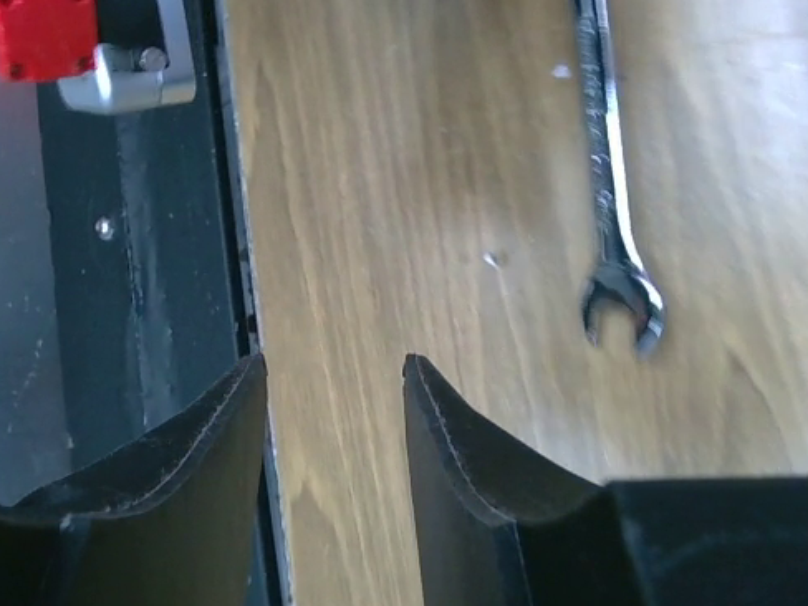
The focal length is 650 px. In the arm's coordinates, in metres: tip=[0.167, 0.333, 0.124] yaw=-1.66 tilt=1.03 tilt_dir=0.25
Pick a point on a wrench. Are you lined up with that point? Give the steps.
Wrench: pixel (618, 280)
Spot straight below the gripper: (481, 353)
Error right in the picture: about 0.049 m
Error up in the picture: about 0.025 m
Picture right, in the arm's axes = (cos(yaw), sin(yaw)) = (cos(-1.66), sin(-1.66)) = (-0.089, -0.996)
Picture up, in the arm's axes = (-sin(yaw), cos(yaw)) = (0.996, -0.089)
Move = error right * picture right + error up * picture up = 0.049 * (-0.089, -0.996) + 0.025 * (0.996, -0.089) = (0.021, -0.051) m
New position = tip + move = (0.167, 0.333) + (0.021, -0.051) = (0.188, 0.282) m
Distance to move = sqrt(0.021^2 + (-0.051)^2) = 0.055 m
Lined up (within 0.02 m)? 0.055 >= 0.02, so no
